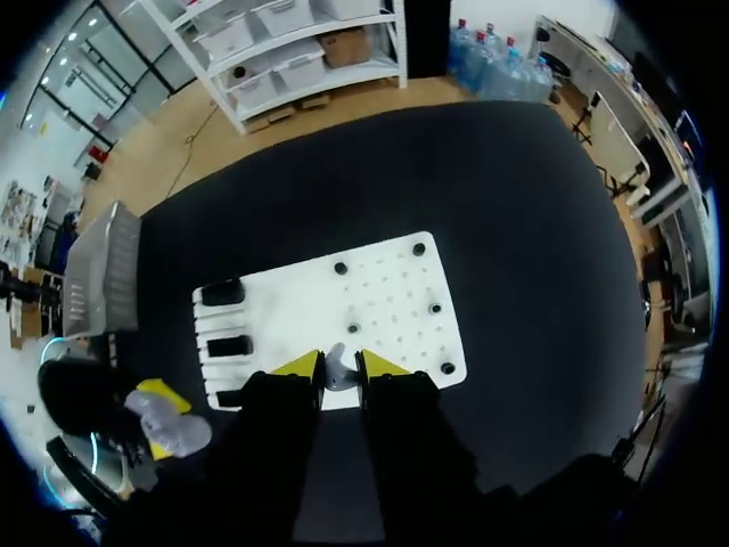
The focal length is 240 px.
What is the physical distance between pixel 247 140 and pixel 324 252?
1.519m

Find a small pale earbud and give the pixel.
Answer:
(336, 364)

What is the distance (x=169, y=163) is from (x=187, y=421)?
87.75 inches

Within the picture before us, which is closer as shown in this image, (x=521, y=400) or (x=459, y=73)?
(x=521, y=400)

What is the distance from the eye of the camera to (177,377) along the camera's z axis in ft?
0.819

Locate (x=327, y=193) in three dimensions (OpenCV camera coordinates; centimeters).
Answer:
(-2.6, -8.5, 27.4)

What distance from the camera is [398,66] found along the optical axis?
3.742ft

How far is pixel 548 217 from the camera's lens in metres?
0.222

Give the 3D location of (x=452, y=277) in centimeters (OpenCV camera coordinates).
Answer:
(10.4, 1.2, 22.8)

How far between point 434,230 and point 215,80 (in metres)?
1.580

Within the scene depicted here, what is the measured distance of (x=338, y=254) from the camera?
248 mm

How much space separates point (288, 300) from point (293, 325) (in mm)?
27

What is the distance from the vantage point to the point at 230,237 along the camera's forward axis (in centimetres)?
28.3

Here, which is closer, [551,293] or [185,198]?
[551,293]

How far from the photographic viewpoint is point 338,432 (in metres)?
0.210

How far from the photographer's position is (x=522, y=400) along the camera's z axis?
7.17 inches

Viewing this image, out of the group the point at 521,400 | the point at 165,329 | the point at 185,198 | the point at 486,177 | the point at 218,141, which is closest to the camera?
the point at 521,400

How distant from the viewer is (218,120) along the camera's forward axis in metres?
1.507
